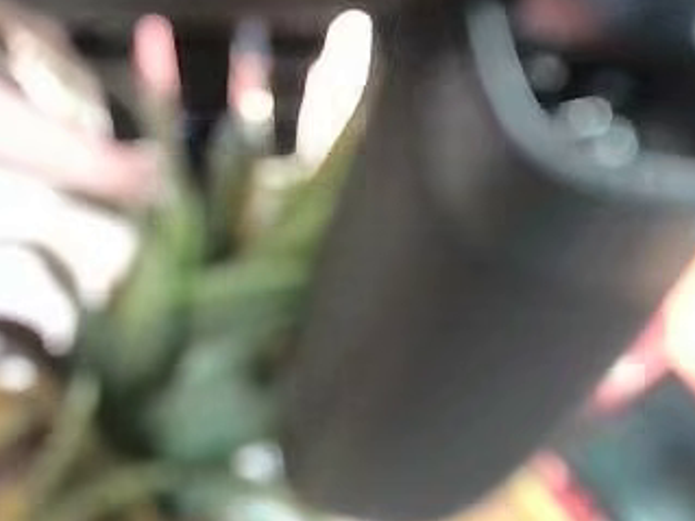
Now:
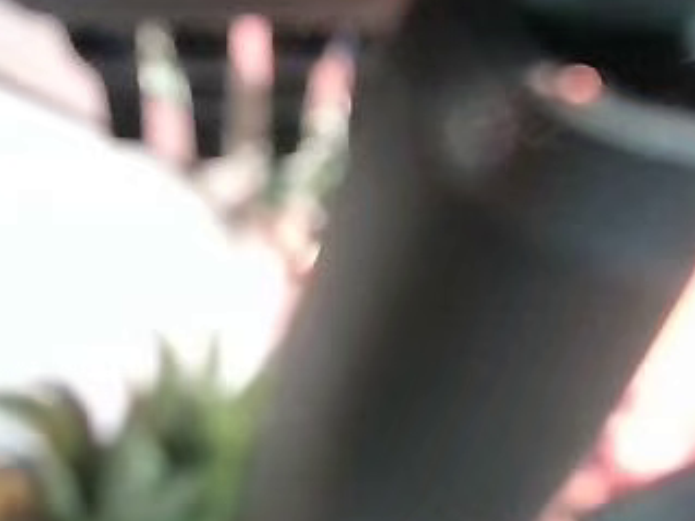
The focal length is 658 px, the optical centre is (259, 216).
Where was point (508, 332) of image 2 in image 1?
on the gripper
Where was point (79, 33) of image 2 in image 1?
on the gripper
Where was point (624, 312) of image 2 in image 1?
on the gripper
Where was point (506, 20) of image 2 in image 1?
on the gripper
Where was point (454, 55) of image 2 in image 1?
on the gripper
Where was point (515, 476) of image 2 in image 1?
on the gripper
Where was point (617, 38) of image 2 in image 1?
on the gripper
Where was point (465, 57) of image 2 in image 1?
on the gripper
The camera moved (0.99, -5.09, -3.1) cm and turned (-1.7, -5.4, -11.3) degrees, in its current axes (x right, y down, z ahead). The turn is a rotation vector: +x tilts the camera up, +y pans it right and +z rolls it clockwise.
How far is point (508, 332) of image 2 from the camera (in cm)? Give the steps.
Same point in image 1: it moves with the camera, so can't triangulate
Depth by eye ≈ 4.9 cm
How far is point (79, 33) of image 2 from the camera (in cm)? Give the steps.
Same point in image 1: it moves with the camera, so can't triangulate
Depth by eye ≈ 9.9 cm
